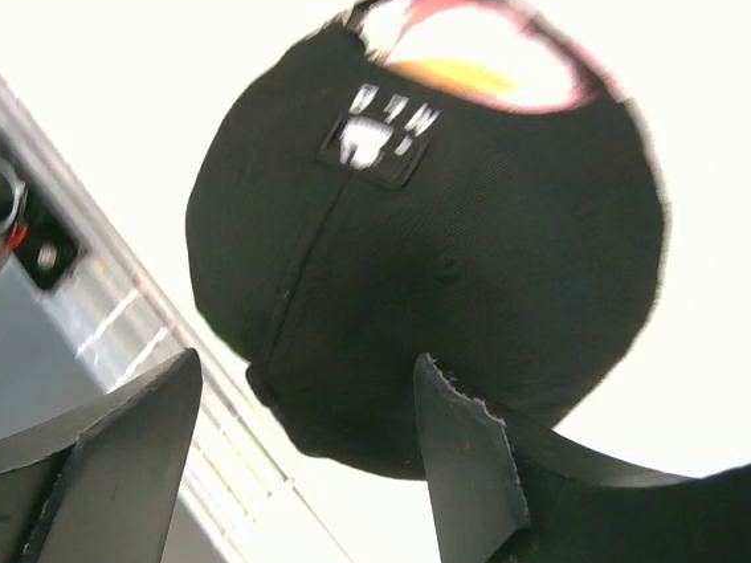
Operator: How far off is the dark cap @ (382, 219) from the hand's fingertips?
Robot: Approx. 4.9 cm
